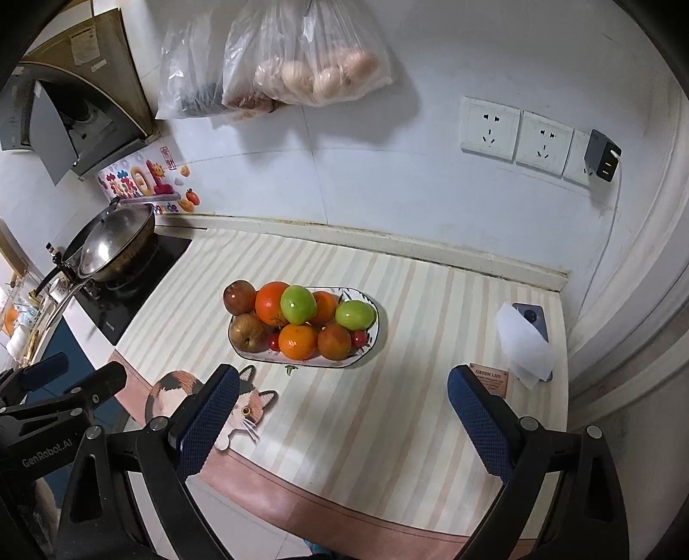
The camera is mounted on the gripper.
Work out how far the white oval dish @ (241, 353) is from the camera's viewpoint. Use cm. A rough figure will do. 43 cm
The point at (442, 268) or the white tissue @ (527, 340): which one is nearer the camera? the white tissue @ (527, 340)
Is the point at (259, 228) more than 28 cm from where the picture was taken? yes
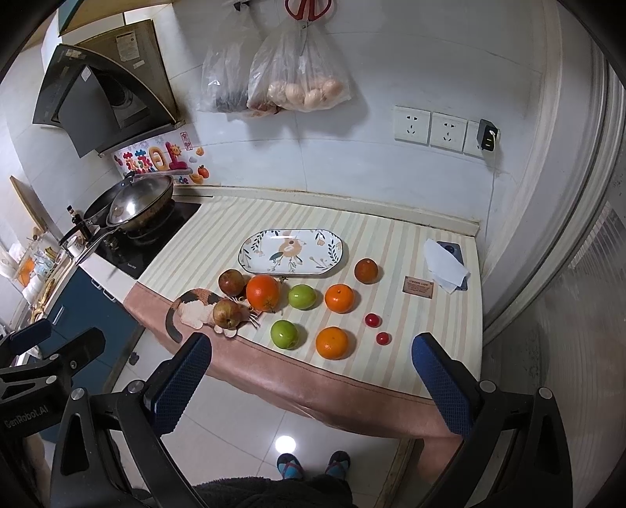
Work out how far the striped mat @ (384, 250) is from the camera's viewpoint. Use cm. A rough figure will do. 62 cm
The point at (489, 281) or the point at (126, 132): which one is nearer the camera? the point at (489, 281)
Is the point at (194, 223) more than 40 cm from where the picture was taken? yes
